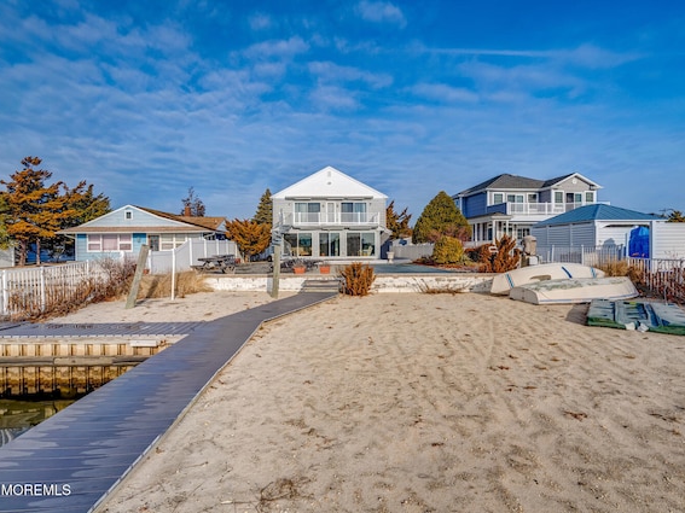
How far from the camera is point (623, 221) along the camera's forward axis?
2134 centimetres

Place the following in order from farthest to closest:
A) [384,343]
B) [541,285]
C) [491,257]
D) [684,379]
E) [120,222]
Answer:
[120,222] → [491,257] → [541,285] → [384,343] → [684,379]

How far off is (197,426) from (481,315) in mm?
7313

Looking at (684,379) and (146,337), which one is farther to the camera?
(146,337)

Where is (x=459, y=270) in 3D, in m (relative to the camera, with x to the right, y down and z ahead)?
(5.21, 0.65, 17.82)

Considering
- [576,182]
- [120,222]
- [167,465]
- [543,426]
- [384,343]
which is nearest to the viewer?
[167,465]

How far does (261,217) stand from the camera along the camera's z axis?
6134 cm

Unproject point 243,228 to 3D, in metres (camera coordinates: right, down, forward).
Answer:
(-6.85, -1.92, 27.54)

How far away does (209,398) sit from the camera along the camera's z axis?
15.1 ft

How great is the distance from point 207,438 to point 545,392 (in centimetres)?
378

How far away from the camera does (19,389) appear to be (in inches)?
281

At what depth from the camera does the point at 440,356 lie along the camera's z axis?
20.6 feet

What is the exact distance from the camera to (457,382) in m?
5.12

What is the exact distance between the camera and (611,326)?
800cm

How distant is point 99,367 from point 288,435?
5.22 m

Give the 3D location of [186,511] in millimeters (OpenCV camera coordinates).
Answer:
(-1032, 1687, 2636)

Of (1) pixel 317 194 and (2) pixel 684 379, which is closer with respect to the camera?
(2) pixel 684 379

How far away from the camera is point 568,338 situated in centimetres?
728

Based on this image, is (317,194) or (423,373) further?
(317,194)

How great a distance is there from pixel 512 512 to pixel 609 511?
0.63m

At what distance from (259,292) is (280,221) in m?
18.0

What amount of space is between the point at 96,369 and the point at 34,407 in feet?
3.28

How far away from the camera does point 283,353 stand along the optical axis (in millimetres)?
6582
